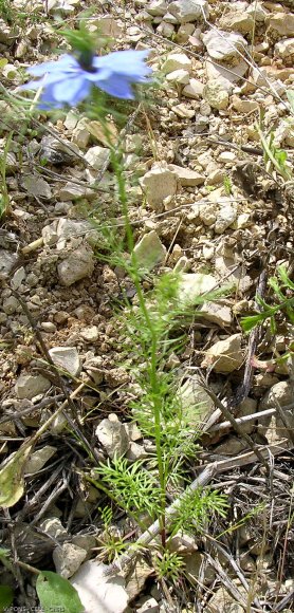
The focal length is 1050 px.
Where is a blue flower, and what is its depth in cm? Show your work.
Location: (87, 76)
Edge pixels: (22, 88), (151, 69)
Span in pixels = sqrt((151 - 22)^2 + (88 - 69)^2) = 130 px
Real span: about 4.3 cm
Depth = focal length * real span / span in pixels = 1050 * 4.3 / 130 = 34.7 cm
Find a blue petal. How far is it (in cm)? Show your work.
Location: (125, 63)
Edge pixels: (93, 60), (151, 69)
Span in pixels = sqrt((151 - 93)^2 + (69 - 60)^2) = 59 px
Real span: about 2.0 cm
Depth = focal length * real span / span in pixels = 1050 * 2.0 / 59 = 35.6 cm
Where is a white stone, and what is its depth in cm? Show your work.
Location: (159, 185)
Edge pixels: (154, 209), (162, 163)
Span in pixels = sqrt((162 - 154)^2 + (209 - 163)^2) = 47 px
Real span: about 2.7 cm
Depth = focal length * real span / span in pixels = 1050 * 2.7 / 47 = 60.3 cm
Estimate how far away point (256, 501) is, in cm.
51.3
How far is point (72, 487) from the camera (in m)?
0.52
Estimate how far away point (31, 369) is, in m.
0.54
